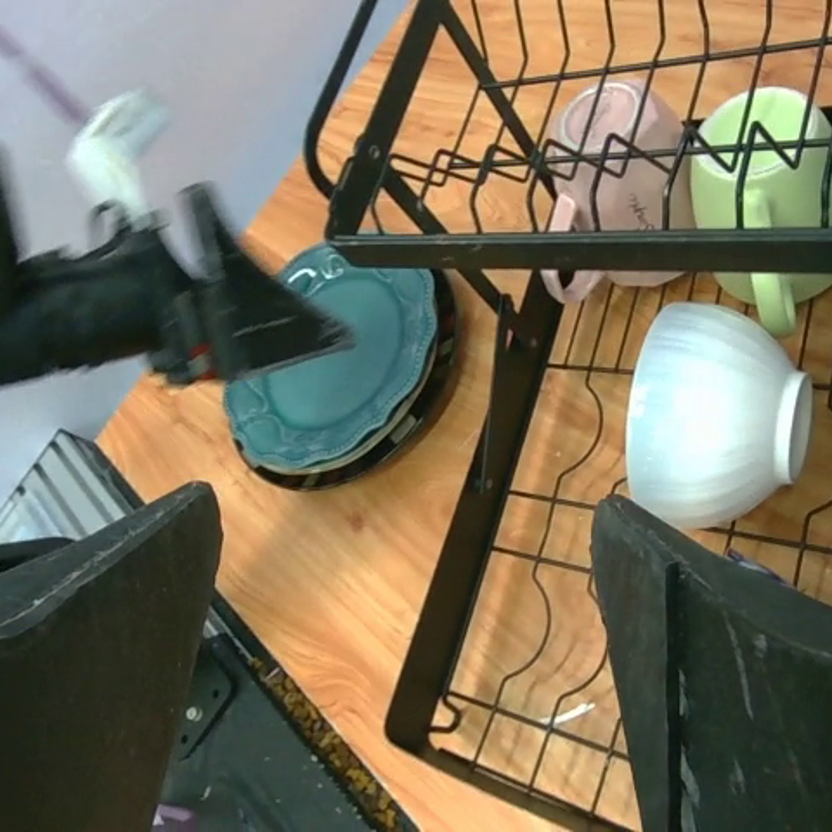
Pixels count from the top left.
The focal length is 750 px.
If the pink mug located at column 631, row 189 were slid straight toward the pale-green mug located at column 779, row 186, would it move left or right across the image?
right

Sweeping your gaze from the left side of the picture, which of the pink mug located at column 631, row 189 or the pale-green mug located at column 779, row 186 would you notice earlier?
the pink mug

